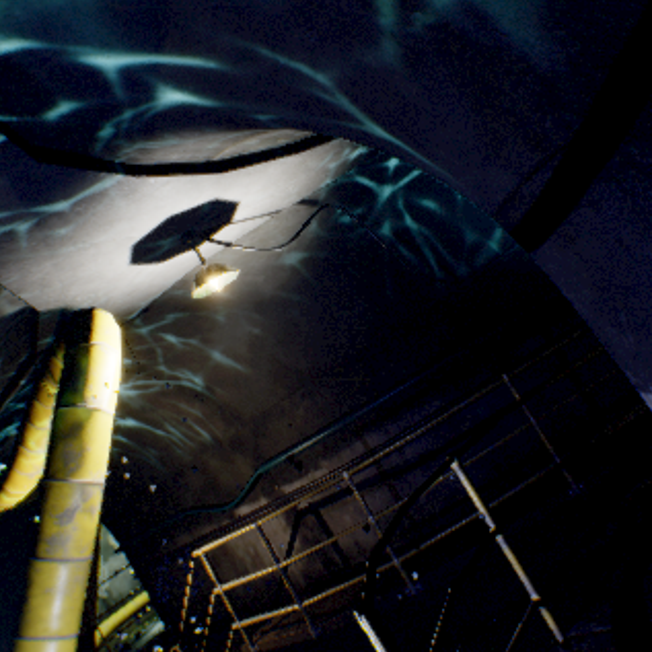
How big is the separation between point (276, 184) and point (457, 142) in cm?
334

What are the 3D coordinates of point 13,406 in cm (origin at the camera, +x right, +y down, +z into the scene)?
(-357, 88, 777)

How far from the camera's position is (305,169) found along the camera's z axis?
5691 mm

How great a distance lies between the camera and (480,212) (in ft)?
25.2

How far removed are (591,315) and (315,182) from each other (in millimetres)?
3907

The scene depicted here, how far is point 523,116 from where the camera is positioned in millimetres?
2119

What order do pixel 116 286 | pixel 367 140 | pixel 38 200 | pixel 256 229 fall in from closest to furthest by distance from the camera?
1. pixel 367 140
2. pixel 38 200
3. pixel 116 286
4. pixel 256 229

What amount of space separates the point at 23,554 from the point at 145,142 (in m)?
14.7

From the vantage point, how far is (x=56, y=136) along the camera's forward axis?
11.3 feet

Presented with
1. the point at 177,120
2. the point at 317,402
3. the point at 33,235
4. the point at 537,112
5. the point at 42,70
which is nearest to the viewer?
the point at 537,112

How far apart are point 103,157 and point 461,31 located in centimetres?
259

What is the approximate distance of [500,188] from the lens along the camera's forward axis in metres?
2.52

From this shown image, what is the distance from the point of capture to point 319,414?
832cm

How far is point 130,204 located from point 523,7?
3.25m

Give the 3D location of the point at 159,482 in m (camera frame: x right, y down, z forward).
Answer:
(-2.67, 2.47, 10.98)

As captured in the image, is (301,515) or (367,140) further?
(301,515)

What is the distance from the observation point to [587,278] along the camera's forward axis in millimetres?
2471

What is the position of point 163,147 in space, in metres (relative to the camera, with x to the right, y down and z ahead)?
(-1.00, -1.12, 4.01)

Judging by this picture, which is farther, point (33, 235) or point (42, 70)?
point (33, 235)

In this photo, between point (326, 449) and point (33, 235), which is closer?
point (33, 235)

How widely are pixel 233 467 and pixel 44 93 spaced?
7364 millimetres

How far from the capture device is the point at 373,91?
248cm

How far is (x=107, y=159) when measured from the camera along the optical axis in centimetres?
396
